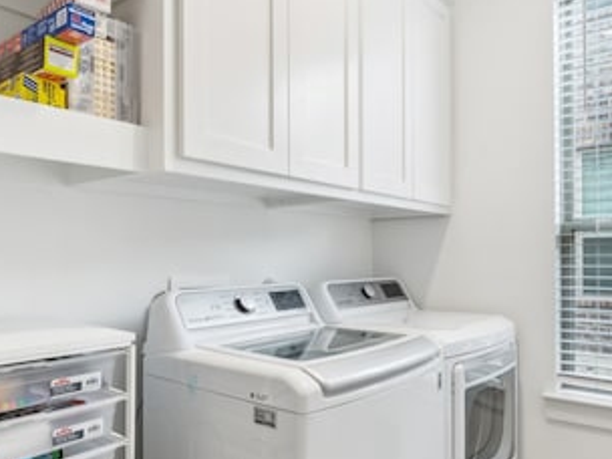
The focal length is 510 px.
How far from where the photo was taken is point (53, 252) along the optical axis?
152cm

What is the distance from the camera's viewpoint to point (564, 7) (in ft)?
7.22

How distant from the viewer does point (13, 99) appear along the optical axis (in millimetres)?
1113

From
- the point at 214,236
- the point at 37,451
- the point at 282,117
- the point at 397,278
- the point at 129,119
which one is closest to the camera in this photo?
the point at 37,451

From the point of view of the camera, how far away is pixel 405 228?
2622 mm

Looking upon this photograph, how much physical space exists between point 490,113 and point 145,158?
5.55ft

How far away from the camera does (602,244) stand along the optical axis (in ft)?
6.69

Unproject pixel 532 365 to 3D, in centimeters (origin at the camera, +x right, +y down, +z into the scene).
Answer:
(101, 61, 215)

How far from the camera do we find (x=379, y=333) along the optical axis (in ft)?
5.68

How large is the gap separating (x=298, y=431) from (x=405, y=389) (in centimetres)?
40

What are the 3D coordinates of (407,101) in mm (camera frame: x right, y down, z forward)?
(442, -536, 2157)

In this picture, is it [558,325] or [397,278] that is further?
[397,278]

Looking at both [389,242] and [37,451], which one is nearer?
[37,451]

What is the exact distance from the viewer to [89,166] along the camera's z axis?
1270 mm

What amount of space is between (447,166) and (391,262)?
23.1 inches

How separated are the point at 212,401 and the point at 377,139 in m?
1.16

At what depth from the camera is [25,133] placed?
1127mm

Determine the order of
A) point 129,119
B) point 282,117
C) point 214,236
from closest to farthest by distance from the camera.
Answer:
point 129,119 → point 282,117 → point 214,236

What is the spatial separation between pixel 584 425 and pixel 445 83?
1.66 m

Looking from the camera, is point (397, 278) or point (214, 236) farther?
point (397, 278)

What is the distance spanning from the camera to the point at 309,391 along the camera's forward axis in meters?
1.11

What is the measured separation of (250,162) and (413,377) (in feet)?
2.51

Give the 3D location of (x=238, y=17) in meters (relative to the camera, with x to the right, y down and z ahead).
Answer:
(-0.18, -0.58, 1.46)
